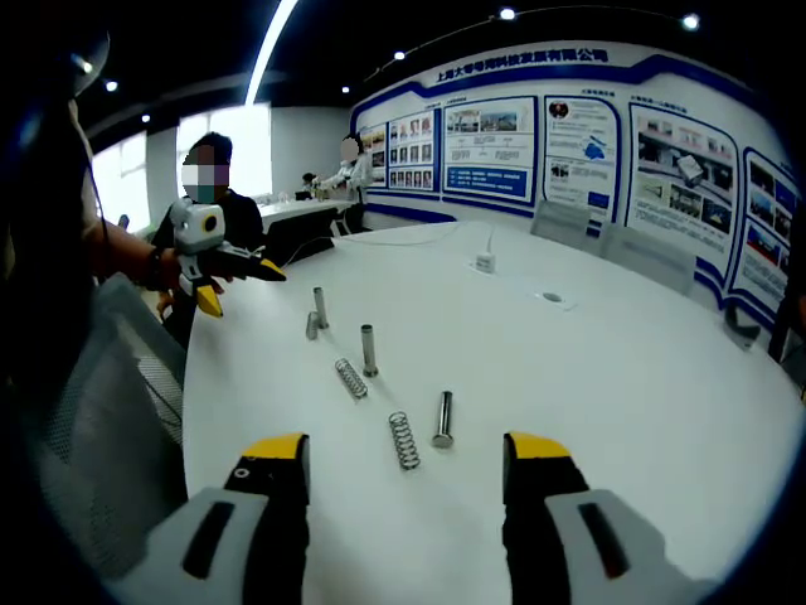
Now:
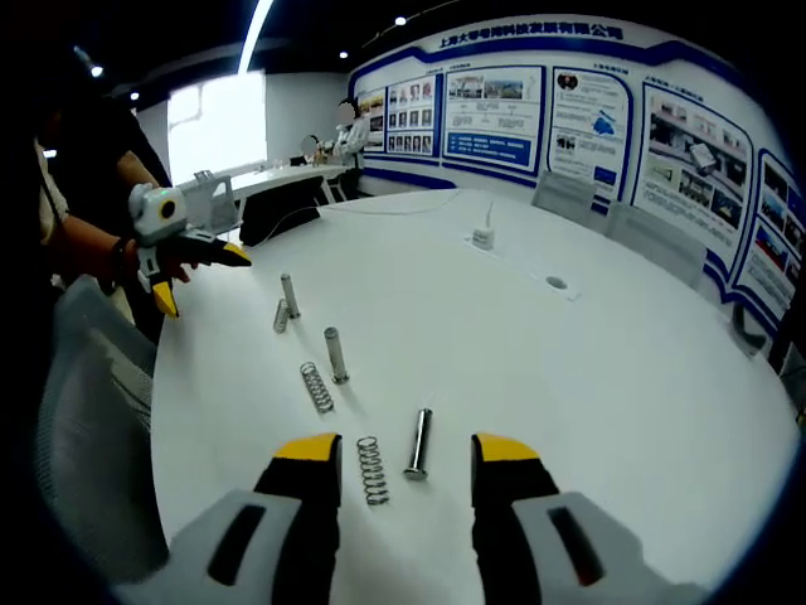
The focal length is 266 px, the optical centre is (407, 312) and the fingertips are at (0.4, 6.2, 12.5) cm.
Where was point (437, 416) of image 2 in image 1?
[457, 398]
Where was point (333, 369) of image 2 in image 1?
[365, 365]
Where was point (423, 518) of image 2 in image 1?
[452, 480]
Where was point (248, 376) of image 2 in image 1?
[285, 372]
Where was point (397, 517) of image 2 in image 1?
[428, 479]
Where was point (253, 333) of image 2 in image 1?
[286, 339]
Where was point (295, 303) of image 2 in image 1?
[325, 315]
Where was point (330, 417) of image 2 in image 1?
[363, 402]
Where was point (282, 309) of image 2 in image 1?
[312, 320]
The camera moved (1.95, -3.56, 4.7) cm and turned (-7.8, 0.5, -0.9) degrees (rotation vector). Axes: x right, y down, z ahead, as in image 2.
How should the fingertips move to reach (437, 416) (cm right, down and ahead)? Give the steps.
In image 1: (457, 398)
Lens distortion: small
With the camera's turn undone = (457, 398) rotated by (7.8, -0.5, 0.9) degrees = (452, 360)
Shift in y = 360 - 416 = -56 px
Pixels from centre = 360 - 312 = 48 px
Depth = (focal length · move down - pixels from centre · move ahead) / shift = (266 · (-3.56) - 48 · 4.7) / (-56) = (-946.96 - 225.6) / (-56) = -1172.56 / (-56) = 20.9 cm
Right of the camera ≈ 2.5 cm
Down from the camera ≈ 8.7 cm
From the fingertips = (right, down, depth) - fingertips = (2.5, 8.7, 20.9) - (0.4, 6.2, 12.5) = (2.1, 2.5, 8.4) cm
Between the fingers? no
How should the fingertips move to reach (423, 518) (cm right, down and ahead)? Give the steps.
In image 1: (452, 480)
Lens distortion: too large to triangulate
Depth by eye ≈ 13.7 cm
Right of the camera ≈ 1.1 cm
Down from the camera ≈ 13.7 cm
From the fingertips = (right, down, depth) - fingertips = (1.1, 13.7, 13.7) - (0.4, 6.2, 12.5) = (0.7, 7.5, 1.2) cm
Between the fingers? no
